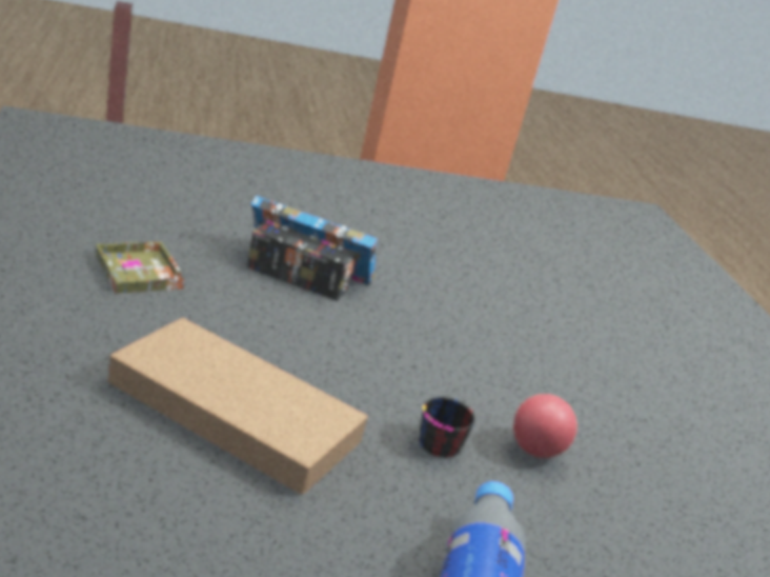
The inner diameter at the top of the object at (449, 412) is 47 mm.
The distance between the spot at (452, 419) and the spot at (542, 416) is 84 mm.
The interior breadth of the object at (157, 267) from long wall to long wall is 68 mm.
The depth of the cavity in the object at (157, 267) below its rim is 11 mm.
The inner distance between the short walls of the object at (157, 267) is 80 mm.
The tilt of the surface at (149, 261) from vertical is 89°.
